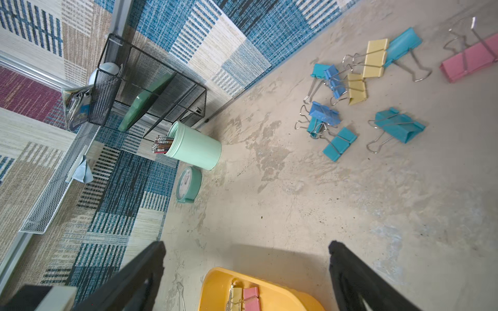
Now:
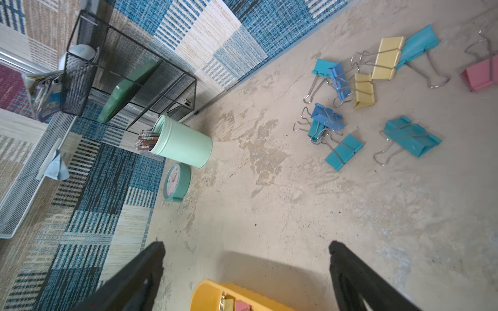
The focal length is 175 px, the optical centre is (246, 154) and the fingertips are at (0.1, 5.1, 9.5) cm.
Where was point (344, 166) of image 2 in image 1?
[341, 157]
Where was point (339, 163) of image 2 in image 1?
[336, 155]
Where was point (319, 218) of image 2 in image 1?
[319, 205]
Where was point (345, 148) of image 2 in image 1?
[341, 140]
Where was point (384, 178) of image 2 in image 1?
[377, 165]
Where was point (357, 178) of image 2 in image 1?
[352, 166]
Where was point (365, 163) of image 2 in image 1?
[359, 153]
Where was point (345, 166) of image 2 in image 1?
[342, 156]
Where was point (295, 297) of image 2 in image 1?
[298, 279]
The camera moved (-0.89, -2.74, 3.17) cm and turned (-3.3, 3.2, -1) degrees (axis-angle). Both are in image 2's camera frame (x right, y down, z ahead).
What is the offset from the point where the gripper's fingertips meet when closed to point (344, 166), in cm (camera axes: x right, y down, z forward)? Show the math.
In image 1: (341, 157)
Lens distortion: small
Without the rotation = (341, 157) rotated by (3.3, -3.2, 1) degrees = (329, 149)
Parallax in y = 149 - 166 = -17 px
Pixels from centre = 149 - 154 = -5 px
Depth = (focal length * move down - pixels from centre * move ahead) / parallax = (175 * (-2.74) - (-5) * 3.17) / (-17) = (-479.5 - (-15.85)) / (-17) = -463.65 / (-17) = 27.3 cm
Right of the camera = (x - centre x) * depth / focal length = (344 - 246) * 27.3 / 175 = 15.3 cm
Down from the camera = (y - centre y) * depth / focal length = (166 - 154) * 27.3 / 175 = 1.9 cm
From the fingertips = (right, down, depth) - fingertips = (15.3, 1.9, 27.3) - (0.1, 5.1, 9.5) = (15.2, -3.2, 17.8) cm
Between the fingers? no
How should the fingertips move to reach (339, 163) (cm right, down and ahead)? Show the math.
In image 1: (336, 155)
Lens distortion: small
Without the rotation = (336, 155) rotated by (3.3, -3.2, 1) degrees = (324, 146)
Parallax in y = 146 - 163 = -17 px
Pixels from centre = 146 - 154 = -8 px
Depth = (focal length * move down - pixels from centre * move ahead) / parallax = (175 * (-2.74) - (-8) * 3.17) / (-17) = (-479.5 - (-25.36)) / (-17) = -454.14 / (-17) = 26.7 cm
Right of the camera: about 14.3 cm
Down from the camera: about 1.4 cm
From the fingertips = (right, down, depth) - fingertips = (14.3, 1.4, 26.7) - (0.1, 5.1, 9.5) = (14.2, -3.7, 17.2) cm
Between the fingers? no
